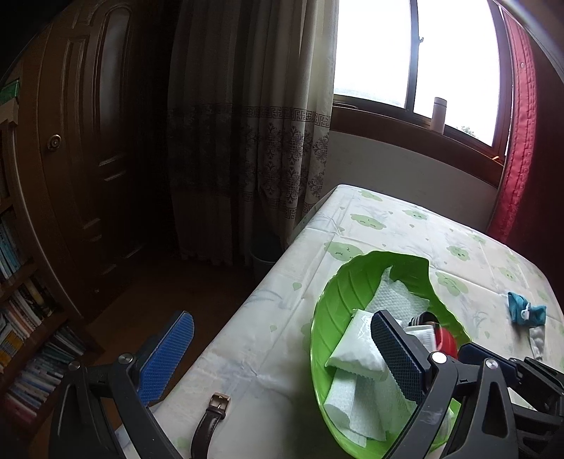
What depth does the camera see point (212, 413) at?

0.129 metres

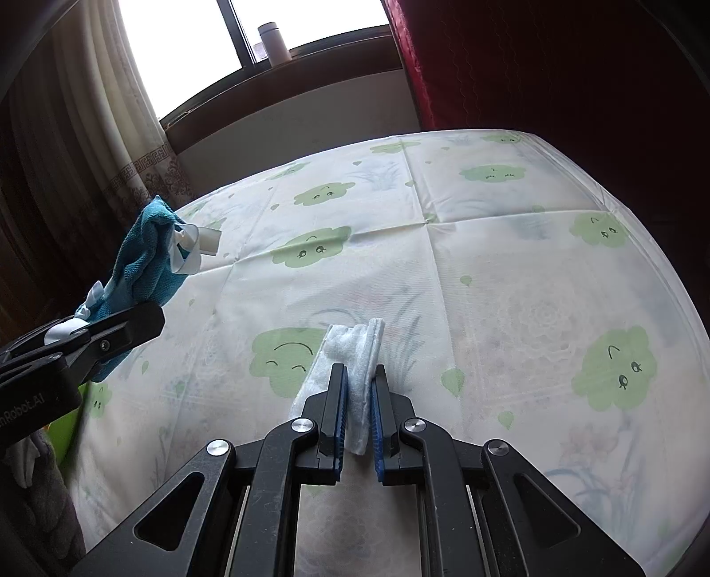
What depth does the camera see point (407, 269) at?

0.169 metres

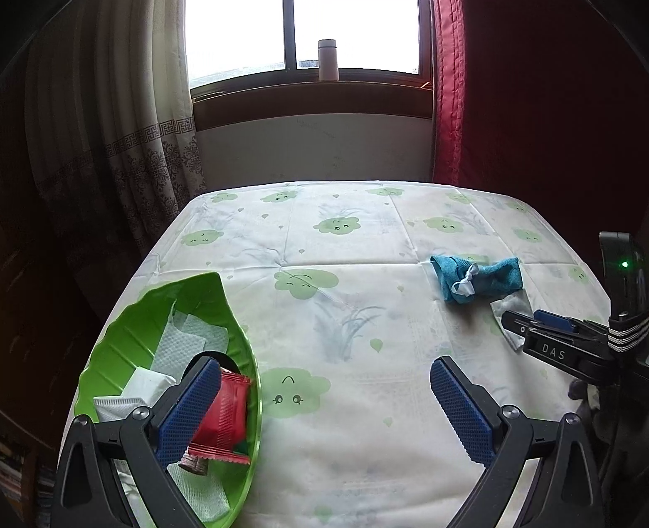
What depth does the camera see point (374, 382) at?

0.187 metres

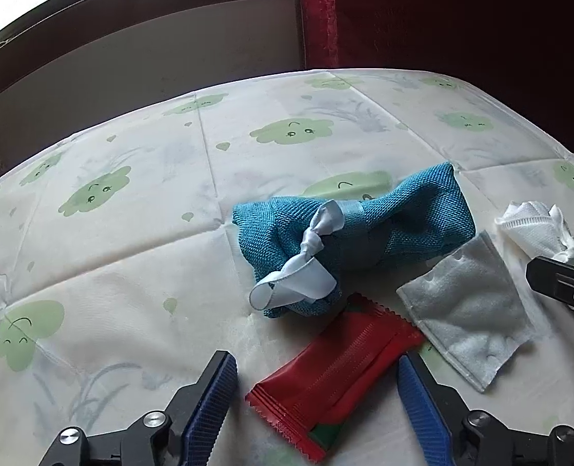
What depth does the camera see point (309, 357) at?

0.112 metres

